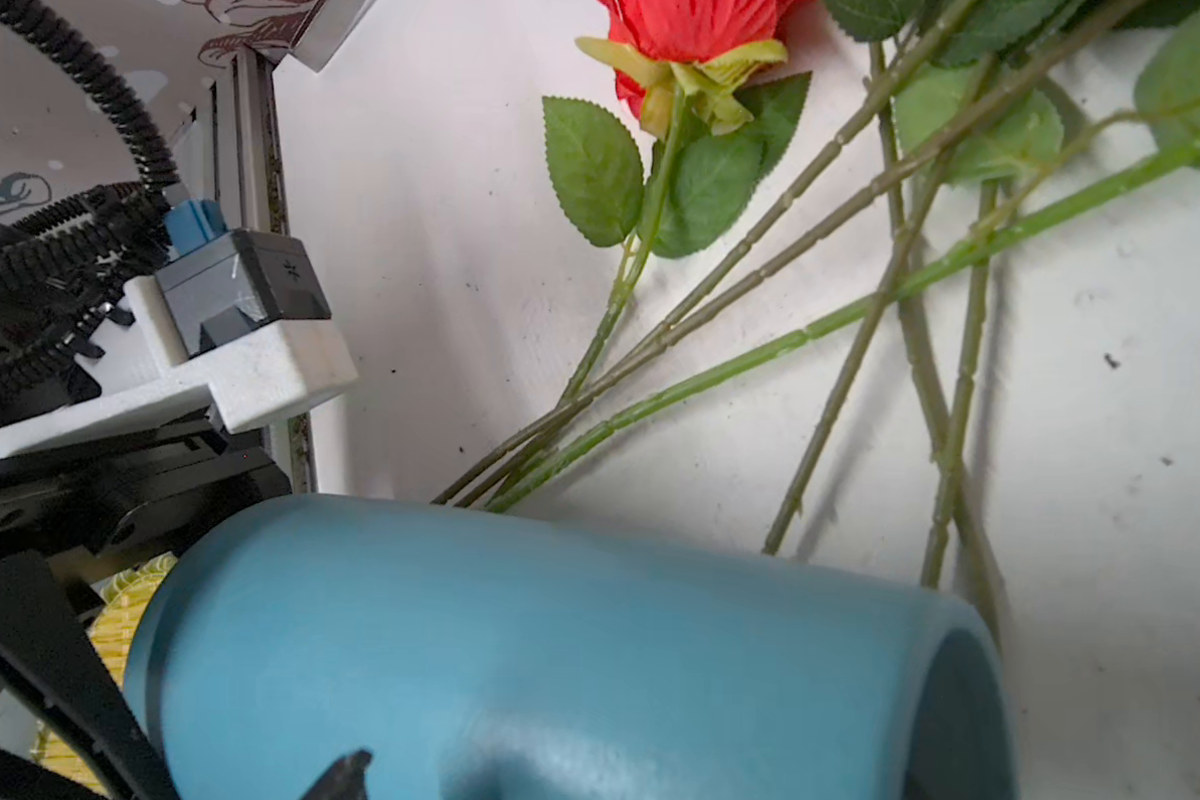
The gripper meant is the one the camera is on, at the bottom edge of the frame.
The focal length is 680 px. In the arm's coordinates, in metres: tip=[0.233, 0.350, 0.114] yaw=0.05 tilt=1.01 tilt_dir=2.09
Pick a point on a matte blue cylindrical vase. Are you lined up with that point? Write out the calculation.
Matte blue cylindrical vase: at (645, 724)
Where the gripper would land, going straight down: (604, 788)
Offset right in the image ≈ 0.008 m
Offset up in the image ≈ 0.009 m
Image right, in the arm's axes = (cos(yaw), sin(yaw)) = (cos(0.05), sin(0.05)) = (0.999, 0.050)
Image up, in the arm's axes = (-sin(yaw), cos(yaw)) = (-0.050, 0.999)
Move = offset right * image right + offset up * image up = 0.008 * (0.999, 0.050) + 0.009 * (-0.050, 0.999) = (0.008, 0.009) m
Target = tip + move = (0.233, 0.350) + (0.008, 0.009) = (0.241, 0.359) m
Distance to move = sqrt(0.008^2 + 0.009^2) = 0.012 m
Lined up (within 0.02 m)? 0.012 < 0.02, so yes
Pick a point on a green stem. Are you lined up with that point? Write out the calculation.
Green stem: at (1087, 195)
Where the gripper would land, going straight down: (604, 788)
Offset right in the image ≈ 0.080 m
Offset up in the image ≈ 0.119 m
Image right, in the arm's axes = (cos(yaw), sin(yaw)) = (cos(0.05), sin(0.05)) = (0.999, 0.050)
Image up, in the arm's axes = (-sin(yaw), cos(yaw)) = (-0.050, 0.999)
Move = offset right * image right + offset up * image up = 0.080 * (0.999, 0.050) + 0.119 * (-0.050, 0.999) = (0.074, 0.123) m
Target = tip + move = (0.233, 0.350) + (0.074, 0.123) = (0.307, 0.473) m
Distance to move = sqrt(0.074^2 + 0.123^2) = 0.144 m
Lined up (within 0.02 m)? 0.144 >= 0.02, so no
